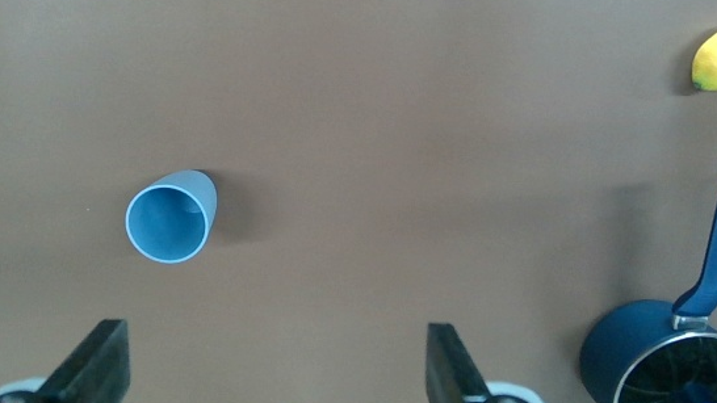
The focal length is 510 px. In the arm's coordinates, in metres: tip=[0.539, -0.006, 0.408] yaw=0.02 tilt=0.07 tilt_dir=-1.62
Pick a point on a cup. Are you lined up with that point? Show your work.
Cup: at (171, 214)
Spot straight below the gripper: (303, 138)
Gap right in the image ≈ -0.145 m
Gap up in the image ≈ -0.078 m
Image right, in the arm's axes = (cos(yaw), sin(yaw)) = (cos(0.02), sin(0.02)) = (1.000, 0.020)
Image up, in the arm's axes = (-sin(yaw), cos(yaw)) = (-0.020, 1.000)
Move = gap right × image right + gap up × image up = -0.145 × (1.000, 0.020) + (-0.078) × (-0.020, 1.000) = (-0.143, -0.081) m
Target = tip + move = (0.539, -0.006) + (-0.143, -0.081) = (0.396, -0.087) m
Length of the move = √((-0.143)² + (-0.081)²) = 0.164 m
Lined up (within 0.02 m)? 0.164 ≥ 0.02, so no
